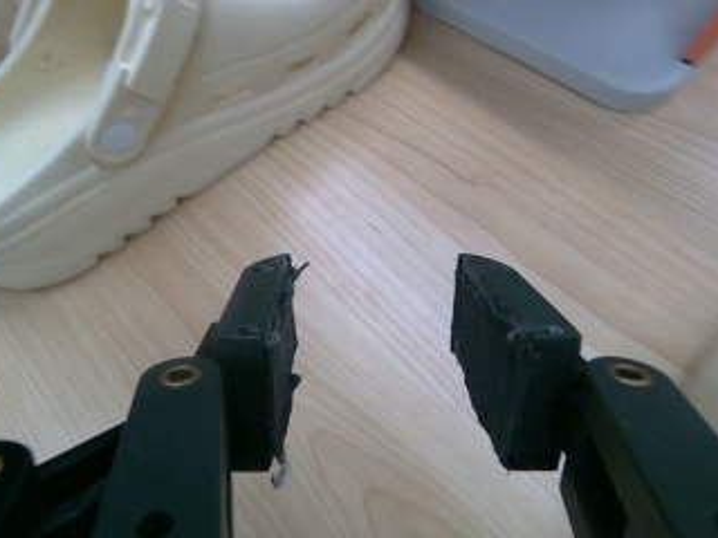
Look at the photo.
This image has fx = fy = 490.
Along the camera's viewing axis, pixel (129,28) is 172 millimetres out.
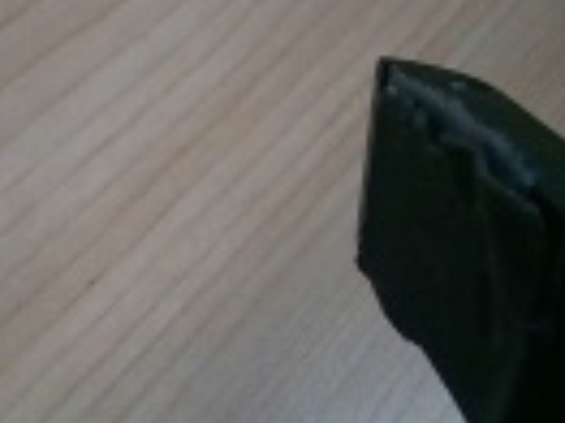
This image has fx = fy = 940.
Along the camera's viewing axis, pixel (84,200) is 165 millimetres out.
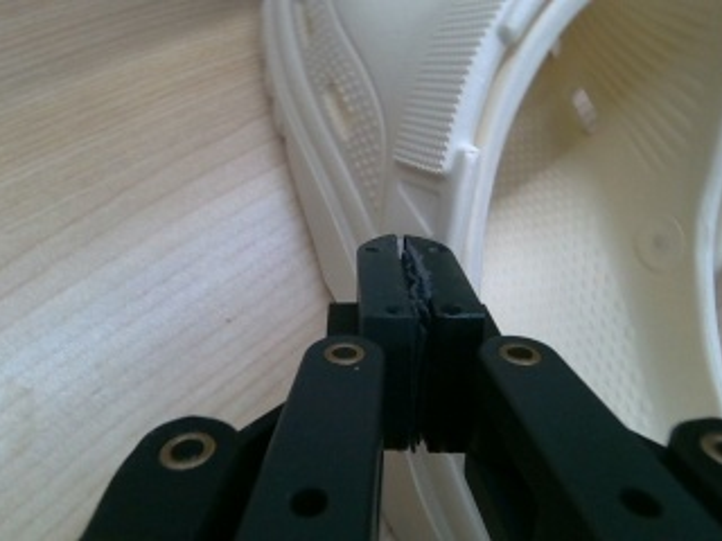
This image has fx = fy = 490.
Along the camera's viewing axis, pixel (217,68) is 177 millimetres out.
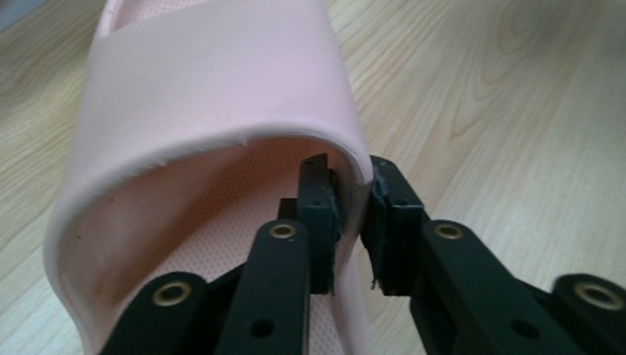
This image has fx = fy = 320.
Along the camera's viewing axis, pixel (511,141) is 182 millimetres out.
